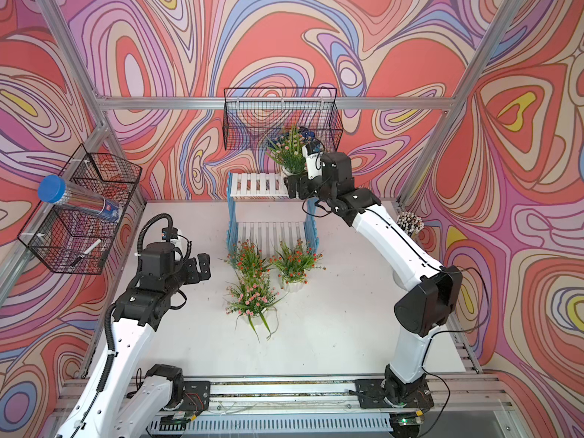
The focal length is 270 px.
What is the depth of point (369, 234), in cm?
56.6
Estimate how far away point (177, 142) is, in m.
1.044
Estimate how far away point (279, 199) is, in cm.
125.5
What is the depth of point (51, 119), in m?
0.730
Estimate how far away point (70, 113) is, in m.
0.804
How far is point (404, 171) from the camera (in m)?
1.162
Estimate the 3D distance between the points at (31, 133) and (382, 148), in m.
1.118
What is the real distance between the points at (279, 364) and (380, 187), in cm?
86.7
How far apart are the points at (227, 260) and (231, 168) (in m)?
0.429
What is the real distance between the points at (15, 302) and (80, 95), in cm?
62.7
